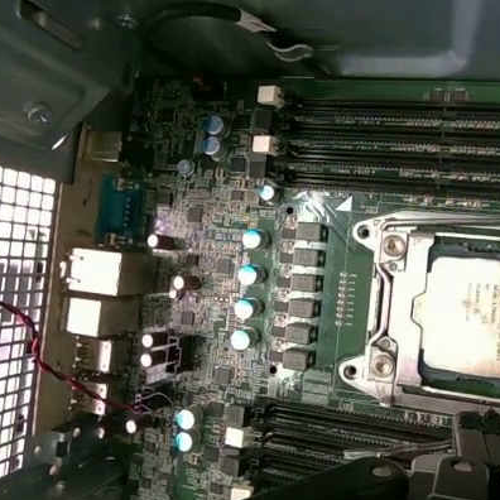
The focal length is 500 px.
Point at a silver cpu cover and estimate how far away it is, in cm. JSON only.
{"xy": [481, 317], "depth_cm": 18.1}
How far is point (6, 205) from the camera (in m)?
0.172
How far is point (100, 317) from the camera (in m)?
0.197
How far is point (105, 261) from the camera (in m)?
0.195
